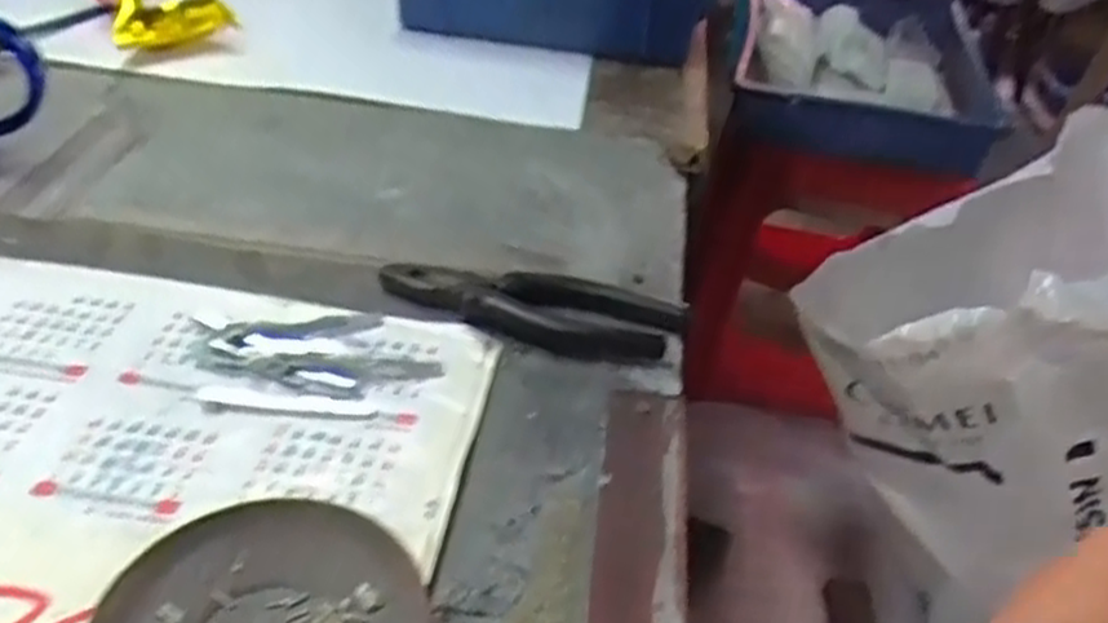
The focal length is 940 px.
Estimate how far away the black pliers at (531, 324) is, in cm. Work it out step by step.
Edge pixels: (381, 268), (681, 334)
True size across the view ≈ 16.5 cm
Size in pixels = sqrt((681 - 381)^2 + (334 - 268)^2) = 307 px
Depth = focal length * true size / size in pixels = 940 * 16.5 / 307 = 50.5 cm
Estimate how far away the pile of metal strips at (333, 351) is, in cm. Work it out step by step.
Edge pixels: (195, 361), (440, 362)
True size across the view ≈ 12.2 cm
Size in pixels = sqrt((440 - 195)^2 + (362 - 361)^2) = 245 px
Depth = focal length * true size / size in pixels = 940 * 12.2 / 245 = 46.8 cm
